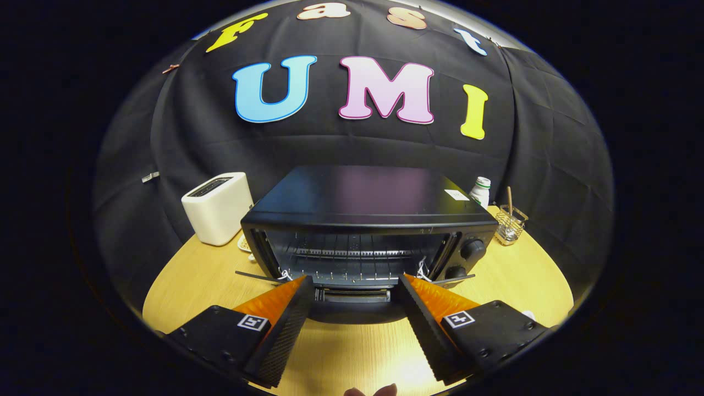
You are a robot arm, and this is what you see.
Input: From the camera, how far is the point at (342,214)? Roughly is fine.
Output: The point at (342,214) sits about 8 inches away.
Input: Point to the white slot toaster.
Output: (217,206)
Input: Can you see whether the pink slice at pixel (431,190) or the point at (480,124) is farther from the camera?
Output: The camera can't see the pink slice from here.
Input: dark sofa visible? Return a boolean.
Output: false
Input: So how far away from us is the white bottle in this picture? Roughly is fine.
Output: Around 14 inches.
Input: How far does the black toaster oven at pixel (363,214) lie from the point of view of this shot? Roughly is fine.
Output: Its depth is about 8 inches.
